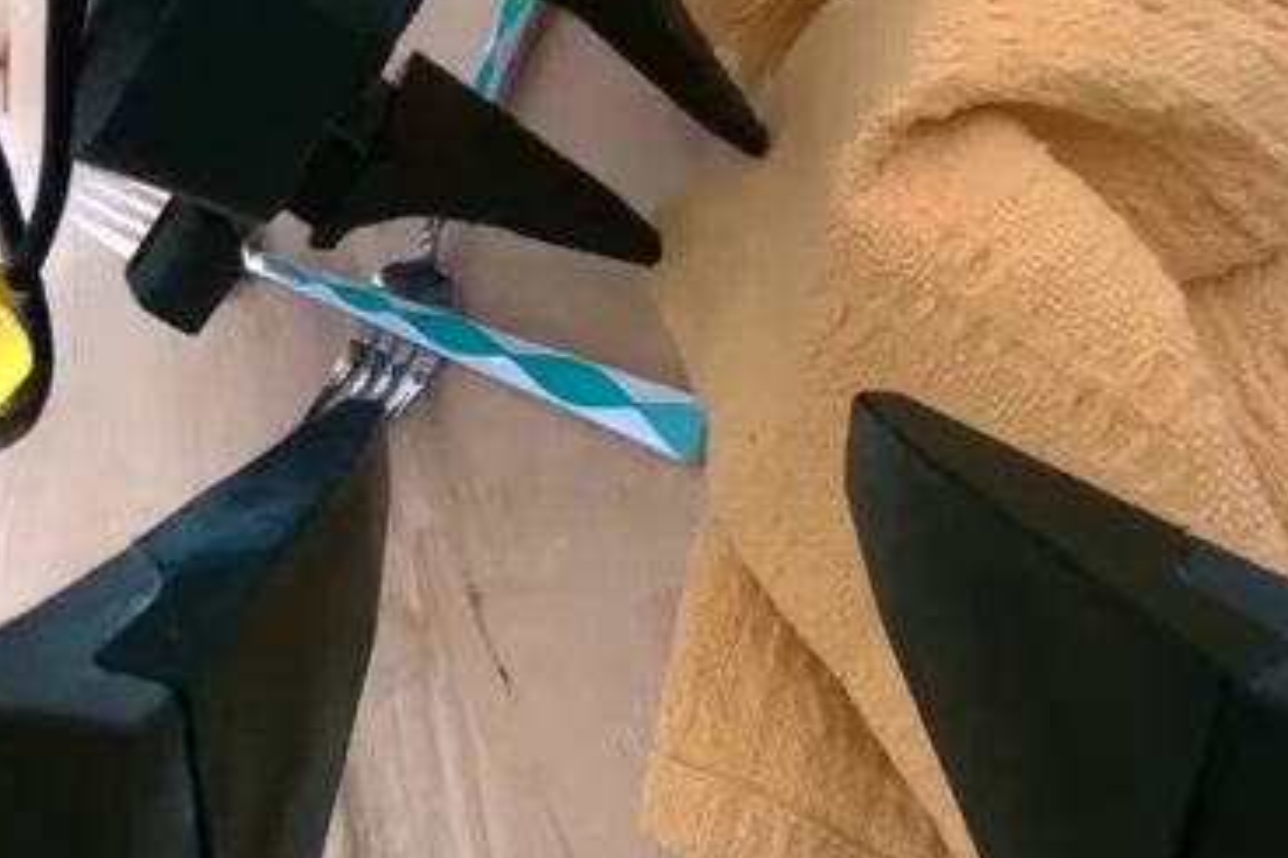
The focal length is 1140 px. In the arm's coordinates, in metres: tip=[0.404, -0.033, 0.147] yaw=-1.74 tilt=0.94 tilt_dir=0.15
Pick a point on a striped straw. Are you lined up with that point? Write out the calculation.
Striped straw: at (491, 348)
Where the gripper would land if lowered vertically: (829, 667)
Gap right in the image ≈ -0.075 m
Gap up in the image ≈ 0.085 m
Image right, in the arm's axes = (cos(yaw), sin(yaw)) = (cos(-1.74), sin(-1.74)) = (-0.168, -0.986)
Image up, in the arm's axes = (-sin(yaw), cos(yaw)) = (0.986, -0.168)
Move = gap right * image right + gap up * image up = -0.075 * (-0.168, -0.986) + 0.085 * (0.986, -0.168) = (0.096, 0.060) m
Goal = tip + move = (0.404, -0.033) + (0.096, 0.060) = (0.500, 0.027) m
Distance to move = sqrt(0.096^2 + 0.060^2) = 0.113 m
Lined up (within 0.02 m)? 0.113 >= 0.02, so no
